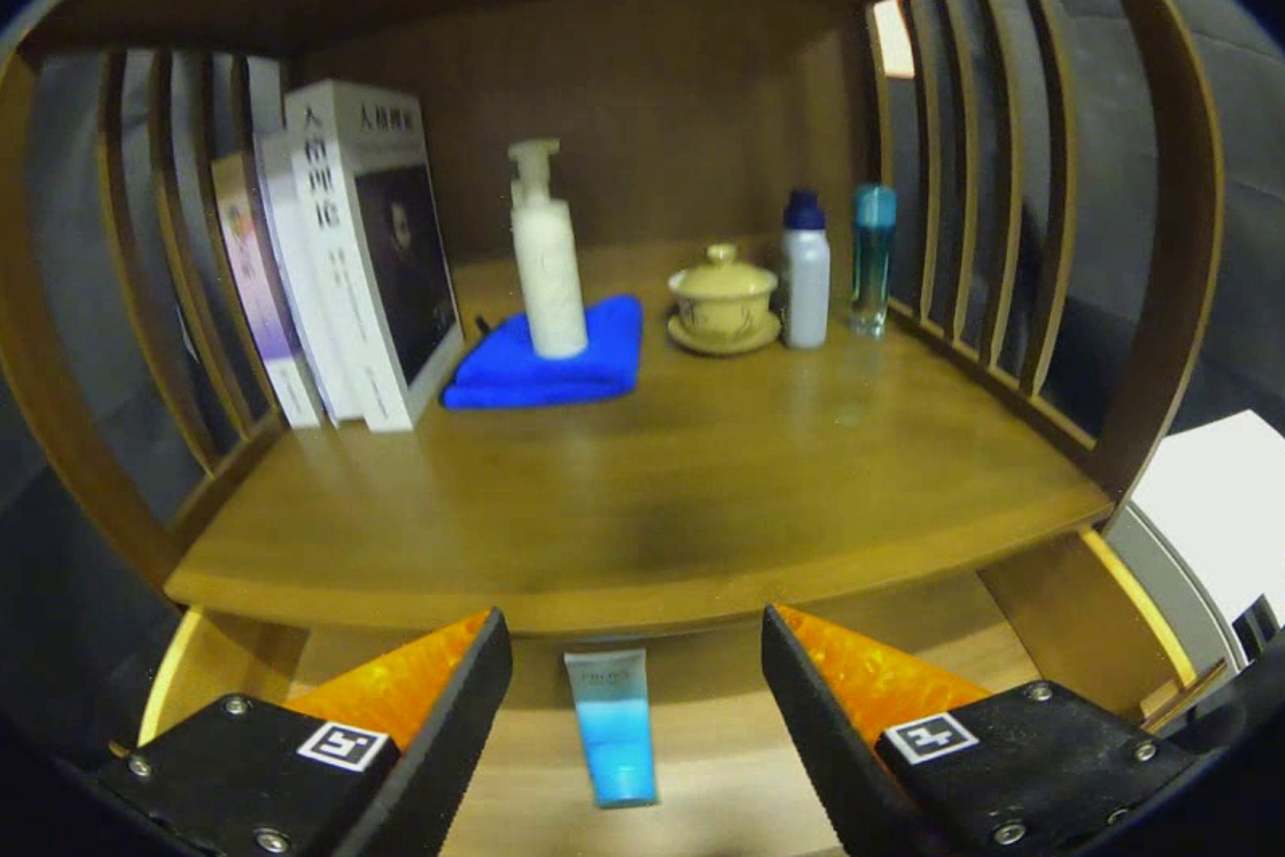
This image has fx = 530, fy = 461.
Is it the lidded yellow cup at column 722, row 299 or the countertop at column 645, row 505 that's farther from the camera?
The lidded yellow cup, I'd say.

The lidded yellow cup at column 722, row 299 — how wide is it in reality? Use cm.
Looks like 7.4 centimeters.

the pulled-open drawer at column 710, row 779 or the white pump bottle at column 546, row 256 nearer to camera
The pulled-open drawer is closer.

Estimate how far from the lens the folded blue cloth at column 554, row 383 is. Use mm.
The depth is 361 millimeters.

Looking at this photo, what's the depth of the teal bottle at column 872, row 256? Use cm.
39.2 centimeters from the camera.

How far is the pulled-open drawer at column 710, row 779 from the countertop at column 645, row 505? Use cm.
Somewhere around 17.8 centimeters.

